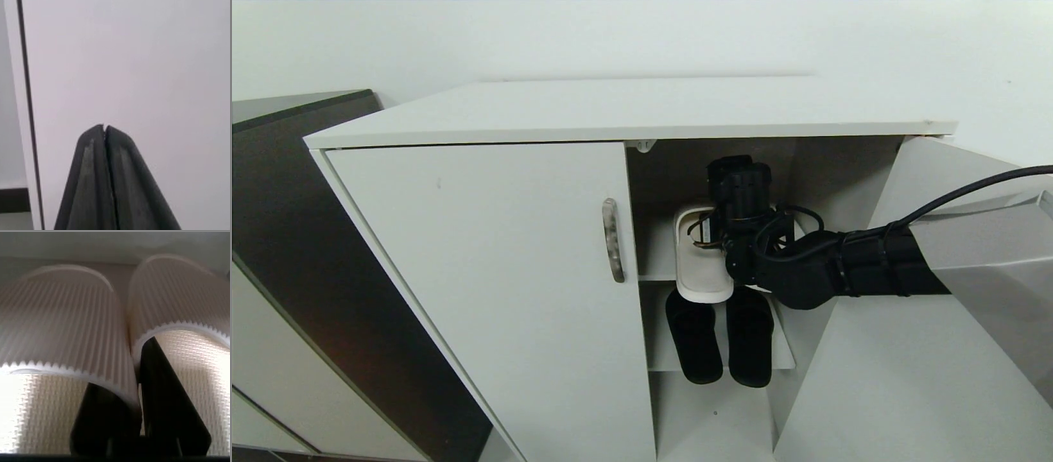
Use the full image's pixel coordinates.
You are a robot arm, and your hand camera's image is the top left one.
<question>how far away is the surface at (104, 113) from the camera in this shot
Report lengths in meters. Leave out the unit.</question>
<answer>0.373</answer>
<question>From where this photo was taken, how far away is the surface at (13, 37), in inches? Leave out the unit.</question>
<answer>12.1</answer>
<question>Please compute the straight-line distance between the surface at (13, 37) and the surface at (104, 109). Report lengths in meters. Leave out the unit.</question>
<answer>0.112</answer>
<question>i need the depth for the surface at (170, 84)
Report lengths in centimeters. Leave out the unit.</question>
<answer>36.7</answer>
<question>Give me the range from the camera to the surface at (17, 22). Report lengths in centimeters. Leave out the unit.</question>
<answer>30.1</answer>
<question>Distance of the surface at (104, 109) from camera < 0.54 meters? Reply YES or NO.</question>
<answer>YES</answer>
